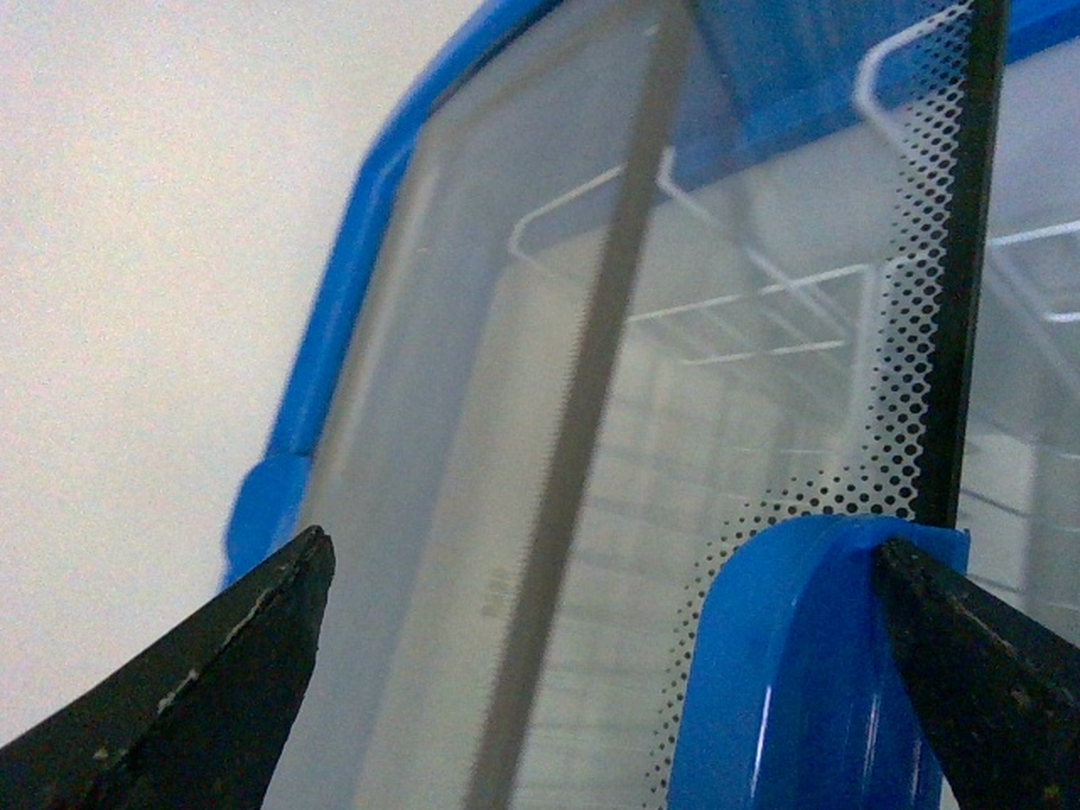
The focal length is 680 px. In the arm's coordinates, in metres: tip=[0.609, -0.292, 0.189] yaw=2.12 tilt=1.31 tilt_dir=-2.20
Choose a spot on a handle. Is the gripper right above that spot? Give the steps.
Handle: pixel (809, 675)
Spot straight below the gripper: (763, 604)
Gap right in the image ~ 0.019 m
Gap up in the image ~ -0.019 m
Image right, in the arm's axes = (cos(yaw), sin(yaw)) = (cos(2.12), sin(2.12)) = (-0.522, 0.853)
Image up, in the arm's axes = (-sin(yaw), cos(yaw)) = (-0.853, -0.522)
Move = gap right * image right + gap up * image up = 0.019 * (-0.522, 0.853) + (-0.019) * (-0.853, -0.522) = (0.006, 0.026) m
New position = tip + move = (0.609, -0.292) + (0.006, 0.026) = (0.615, -0.266) m
Length of the move = sqrt(0.006**2 + 0.026**2) = 0.027 m
Lined up (within 0.02 m)? 0.027 >= 0.02, so no
